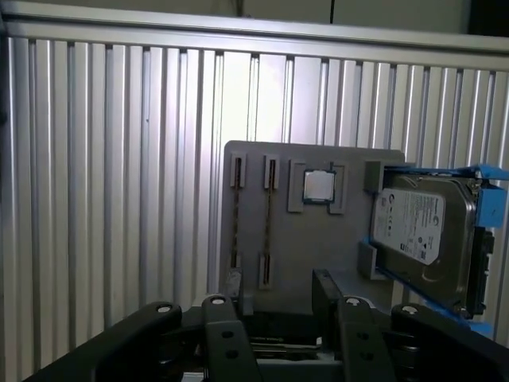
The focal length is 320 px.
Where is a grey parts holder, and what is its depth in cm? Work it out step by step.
Position in the image: (303, 235)
Opposite edges: (222, 224), (368, 233)
Span in the image = sqrt((368 - 222)**2 + (233 - 224)**2) = 146 px
Actual span ~ 16.7 cm
Distance from the camera = focal length * actual span / span in the image = 320 * 16.7 / 146 = 36.6 cm
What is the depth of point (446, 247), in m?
0.234
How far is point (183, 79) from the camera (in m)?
0.341
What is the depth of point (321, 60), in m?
0.348
